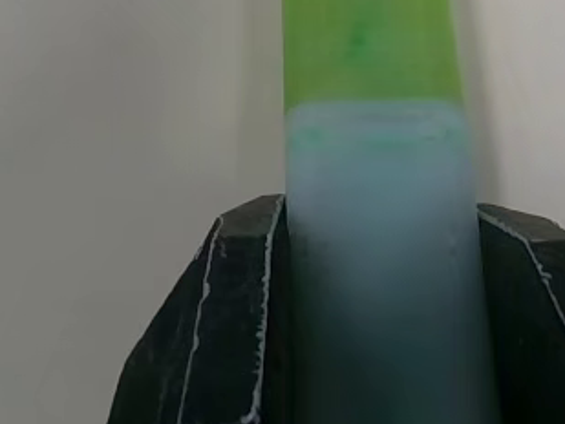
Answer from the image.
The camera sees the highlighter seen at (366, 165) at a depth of 9 cm.
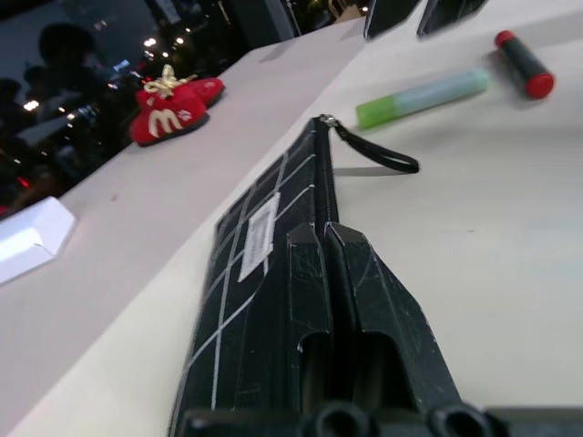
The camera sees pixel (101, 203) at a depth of 48 cm.
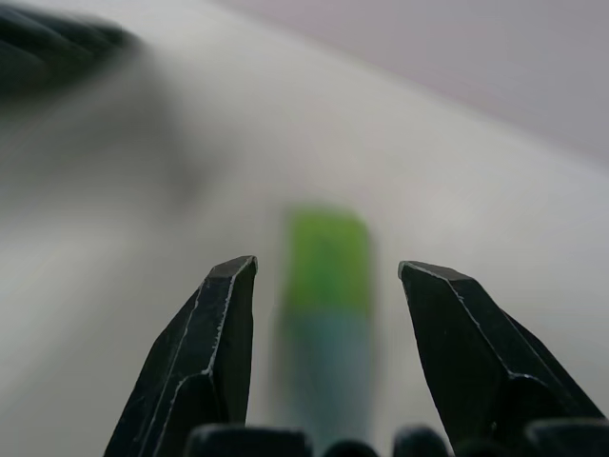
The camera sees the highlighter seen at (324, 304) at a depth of 13 cm.
